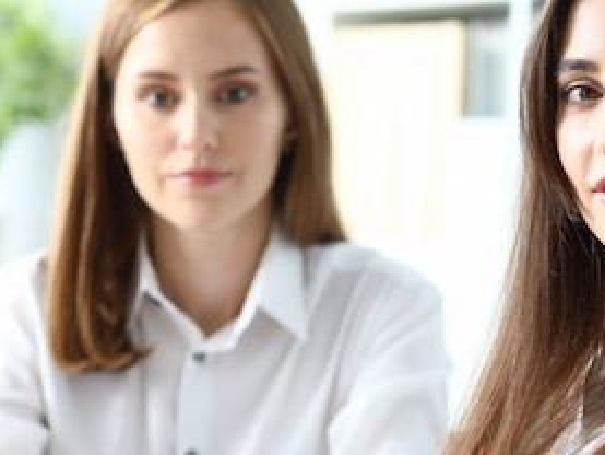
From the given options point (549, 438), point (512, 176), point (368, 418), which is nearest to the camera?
point (549, 438)

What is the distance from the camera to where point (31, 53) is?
336 cm

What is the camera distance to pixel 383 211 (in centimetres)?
297

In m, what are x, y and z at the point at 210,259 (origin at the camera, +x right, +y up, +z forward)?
(-0.10, -0.04, 1.79)

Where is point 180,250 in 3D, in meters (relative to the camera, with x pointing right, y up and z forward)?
(-0.14, -0.03, 1.79)

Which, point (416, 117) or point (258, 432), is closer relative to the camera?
point (258, 432)

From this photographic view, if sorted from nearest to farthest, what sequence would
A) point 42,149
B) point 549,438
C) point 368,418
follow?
point 549,438 → point 368,418 → point 42,149

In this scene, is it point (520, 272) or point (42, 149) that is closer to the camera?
point (520, 272)

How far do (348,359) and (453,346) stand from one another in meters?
1.13

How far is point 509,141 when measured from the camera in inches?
112

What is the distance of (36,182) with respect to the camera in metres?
3.74

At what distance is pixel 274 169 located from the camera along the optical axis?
174cm

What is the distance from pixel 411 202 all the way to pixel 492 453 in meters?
1.84

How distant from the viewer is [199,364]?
69.1 inches

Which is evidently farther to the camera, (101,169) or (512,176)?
(512,176)

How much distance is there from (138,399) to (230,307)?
0.48ft

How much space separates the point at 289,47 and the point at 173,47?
5.4 inches

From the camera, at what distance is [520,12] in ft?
9.30

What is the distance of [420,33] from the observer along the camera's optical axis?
291cm

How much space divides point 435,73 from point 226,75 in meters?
1.26

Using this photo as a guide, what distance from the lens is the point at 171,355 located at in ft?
5.81

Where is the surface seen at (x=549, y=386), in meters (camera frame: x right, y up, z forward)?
(0.18, -0.11, 1.13)

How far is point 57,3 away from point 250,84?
2136 millimetres
